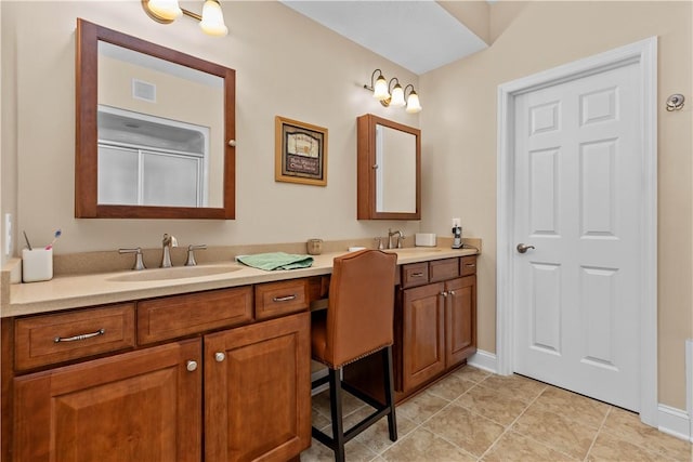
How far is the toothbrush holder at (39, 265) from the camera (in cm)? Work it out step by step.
Opposite edges: (37, 247), (37, 282)
Real size ≈ 12.3 cm
Size in the image = 282 - 247 = 35 px
Focal length ≈ 330 px
Distance = focal length × real size / size in the image = 330 × 12.3 / 35 = 116.0 cm
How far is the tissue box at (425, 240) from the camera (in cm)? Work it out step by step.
Opposite edges: (414, 239), (436, 239)
Real size ≈ 19.0 cm
Size in the image = 436 - 414 = 22 px
Distance = focal length × real size / size in the image = 330 × 19.0 / 22 = 285.0 cm
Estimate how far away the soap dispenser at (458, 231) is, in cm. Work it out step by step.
Opposite edges: (456, 218), (458, 248)
Real size ≈ 24.5 cm
Size in the image = √((458 - 456)² + (248 - 218)²) = 30 px
Distance = focal length × real size / size in the image = 330 × 24.5 / 30 = 269.5 cm
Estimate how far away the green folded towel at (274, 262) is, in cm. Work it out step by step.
Opposite edges: (237, 262), (313, 257)
Real size ≈ 37.1 cm
Size in the image = √((313 - 237)² + (262 - 257)²) = 76 px
Distance = focal length × real size / size in the image = 330 × 37.1 / 76 = 161.1 cm
